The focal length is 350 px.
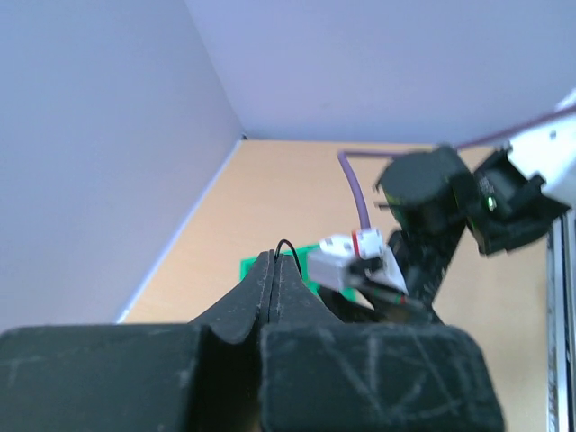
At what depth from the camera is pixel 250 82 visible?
0.849 metres

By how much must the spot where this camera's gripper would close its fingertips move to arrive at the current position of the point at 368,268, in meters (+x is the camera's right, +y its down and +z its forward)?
(0.067, 0.021, 0.127)

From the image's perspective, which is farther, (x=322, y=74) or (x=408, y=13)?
(x=322, y=74)

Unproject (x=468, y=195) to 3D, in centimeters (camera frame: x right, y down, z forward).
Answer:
(14.8, -2.1, 29.2)

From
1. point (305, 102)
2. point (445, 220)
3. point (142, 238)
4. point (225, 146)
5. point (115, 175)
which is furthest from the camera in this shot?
point (225, 146)

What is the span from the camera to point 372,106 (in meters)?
0.777

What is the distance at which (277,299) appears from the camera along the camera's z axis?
0.306 feet

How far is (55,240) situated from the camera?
1.880 ft

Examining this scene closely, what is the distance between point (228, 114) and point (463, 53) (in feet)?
1.841

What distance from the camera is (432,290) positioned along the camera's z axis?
300mm

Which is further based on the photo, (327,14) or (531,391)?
(327,14)

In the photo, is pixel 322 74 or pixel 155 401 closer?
pixel 155 401

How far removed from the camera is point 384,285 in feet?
0.964

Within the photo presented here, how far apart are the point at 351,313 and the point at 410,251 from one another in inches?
3.26

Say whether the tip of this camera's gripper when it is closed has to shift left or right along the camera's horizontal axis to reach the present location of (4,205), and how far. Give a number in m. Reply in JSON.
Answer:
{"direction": "left", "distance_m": 0.407}

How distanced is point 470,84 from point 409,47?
137 mm

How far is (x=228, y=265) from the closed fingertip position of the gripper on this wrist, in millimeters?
579

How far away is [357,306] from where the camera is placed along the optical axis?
34.6 cm

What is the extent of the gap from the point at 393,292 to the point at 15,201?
54.6 cm

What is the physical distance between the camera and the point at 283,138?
953mm

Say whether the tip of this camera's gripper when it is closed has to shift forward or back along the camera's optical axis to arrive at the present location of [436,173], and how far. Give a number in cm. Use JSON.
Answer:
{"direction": "forward", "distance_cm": 13.5}

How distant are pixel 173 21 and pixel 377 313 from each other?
71.4cm

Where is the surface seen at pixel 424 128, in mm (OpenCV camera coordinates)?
(294, -204, 772)

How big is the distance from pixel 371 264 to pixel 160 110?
61.8 cm

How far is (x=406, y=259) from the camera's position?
1.031ft

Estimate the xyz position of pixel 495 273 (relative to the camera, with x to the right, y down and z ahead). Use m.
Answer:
(0.321, 0.082, 0.547)

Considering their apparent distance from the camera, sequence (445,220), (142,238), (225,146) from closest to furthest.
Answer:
(445,220) < (142,238) < (225,146)
